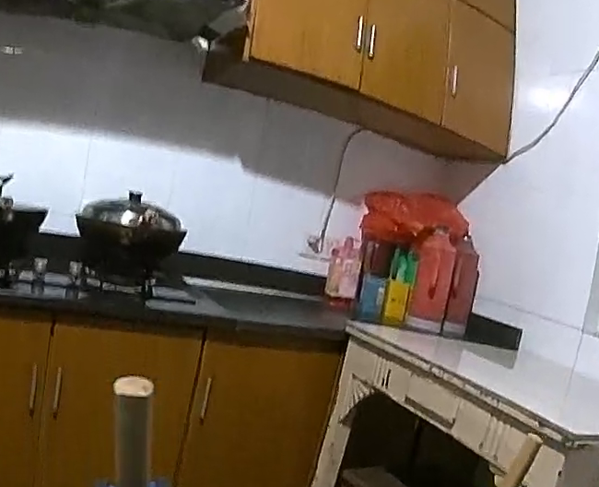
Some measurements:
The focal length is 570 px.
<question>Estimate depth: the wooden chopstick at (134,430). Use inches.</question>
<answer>3.8 in</answer>
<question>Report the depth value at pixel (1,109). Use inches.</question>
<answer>63.6 in</answer>
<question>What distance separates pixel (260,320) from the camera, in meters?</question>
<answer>1.497 m</answer>
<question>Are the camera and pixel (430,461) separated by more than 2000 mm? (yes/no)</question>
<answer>no</answer>
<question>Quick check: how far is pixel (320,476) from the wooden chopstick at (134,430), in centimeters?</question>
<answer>154.1 cm</answer>
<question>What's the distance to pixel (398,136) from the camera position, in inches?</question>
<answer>89.0 in</answer>
